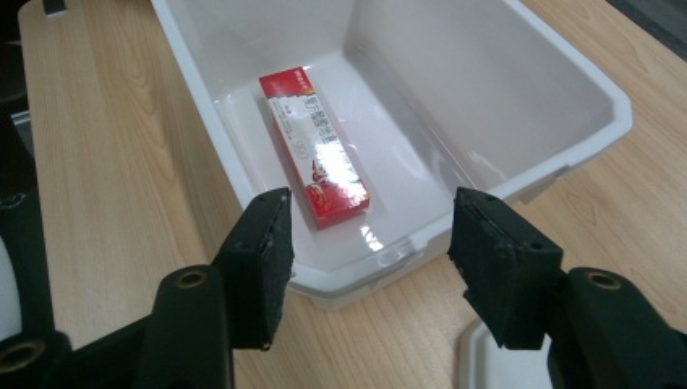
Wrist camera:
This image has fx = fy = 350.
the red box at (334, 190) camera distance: 25 cm
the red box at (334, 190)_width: 4 cm
